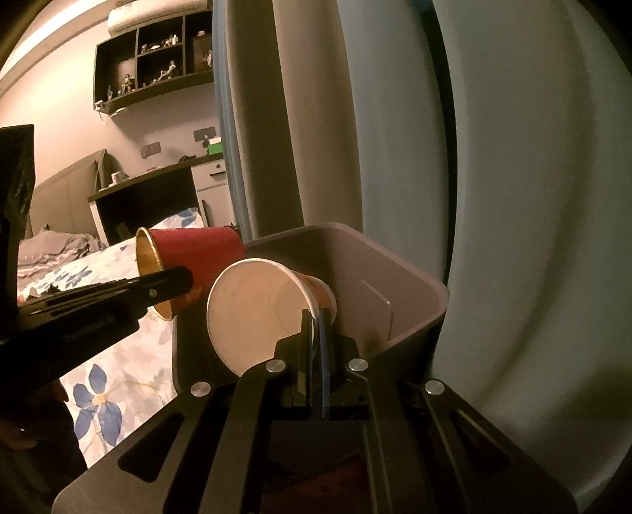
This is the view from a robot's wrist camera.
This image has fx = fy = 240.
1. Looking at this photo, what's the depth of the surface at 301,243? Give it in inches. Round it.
Around 14 inches.
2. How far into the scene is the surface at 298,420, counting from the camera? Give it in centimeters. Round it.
Around 7 centimeters.
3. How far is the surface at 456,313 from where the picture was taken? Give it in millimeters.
Around 153 millimeters.
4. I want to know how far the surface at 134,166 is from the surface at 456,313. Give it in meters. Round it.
Around 2.15 meters.
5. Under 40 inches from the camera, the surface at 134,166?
Nope.
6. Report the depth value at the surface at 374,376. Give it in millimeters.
Around 73 millimeters.
